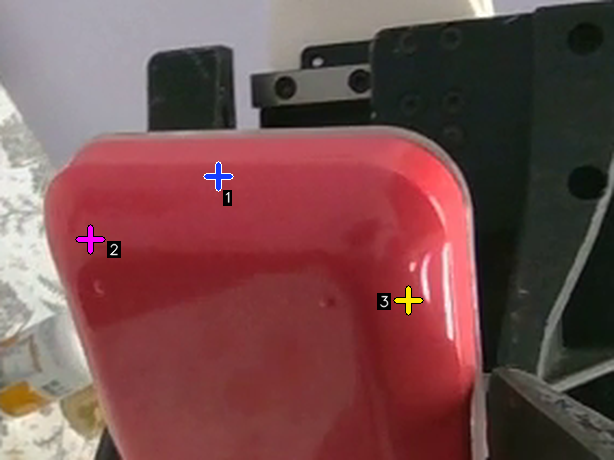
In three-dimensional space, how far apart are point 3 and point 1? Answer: It's about 1.3 inches.
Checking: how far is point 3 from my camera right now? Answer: Maybe 5.0 inches.
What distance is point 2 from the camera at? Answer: 5.4 inches.
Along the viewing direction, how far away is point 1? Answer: Roughly 5.2 inches.
